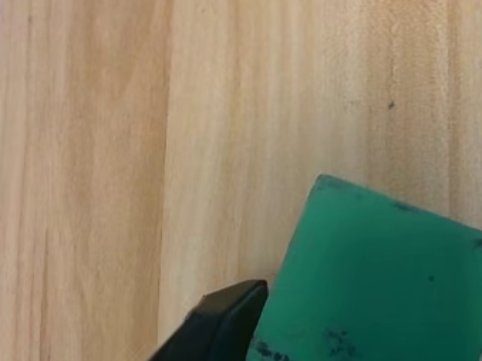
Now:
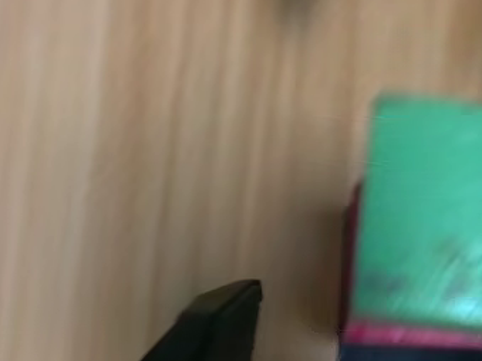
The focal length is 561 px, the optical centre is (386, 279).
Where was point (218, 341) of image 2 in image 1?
on the gripper
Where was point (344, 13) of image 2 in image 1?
out of view
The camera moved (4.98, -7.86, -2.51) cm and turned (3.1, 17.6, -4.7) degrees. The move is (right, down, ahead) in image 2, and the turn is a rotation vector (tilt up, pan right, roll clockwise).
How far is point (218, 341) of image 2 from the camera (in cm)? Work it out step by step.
Match in image 1: it moves with the camera, so can't triangulate
Estimated depth ≈ 9.3 cm
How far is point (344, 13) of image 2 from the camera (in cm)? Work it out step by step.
Match in image 1: out of view, so can't triangulate
Estimated depth ≈ 19.0 cm
